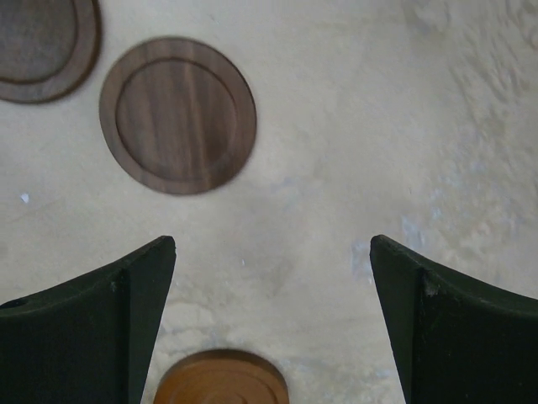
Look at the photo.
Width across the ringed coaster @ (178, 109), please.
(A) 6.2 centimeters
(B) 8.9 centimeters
(B)
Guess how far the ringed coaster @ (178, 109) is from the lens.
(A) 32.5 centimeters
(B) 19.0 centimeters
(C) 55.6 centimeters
(B)
